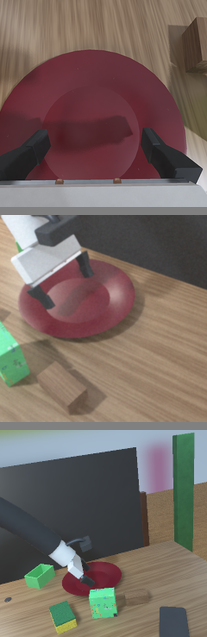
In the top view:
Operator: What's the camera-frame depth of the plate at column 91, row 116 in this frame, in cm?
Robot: 14.3 centimetres.
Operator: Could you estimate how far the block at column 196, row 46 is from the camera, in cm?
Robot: 14.4 centimetres.
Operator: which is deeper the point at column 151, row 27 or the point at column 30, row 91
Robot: The point at column 151, row 27.
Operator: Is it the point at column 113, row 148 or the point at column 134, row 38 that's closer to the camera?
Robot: The point at column 113, row 148.
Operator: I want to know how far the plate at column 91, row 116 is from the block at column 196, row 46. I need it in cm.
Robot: 16.8 centimetres.
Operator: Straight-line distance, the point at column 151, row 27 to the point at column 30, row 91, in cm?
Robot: 21.2 centimetres.
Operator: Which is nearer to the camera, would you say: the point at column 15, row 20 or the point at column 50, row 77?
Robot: The point at column 50, row 77.
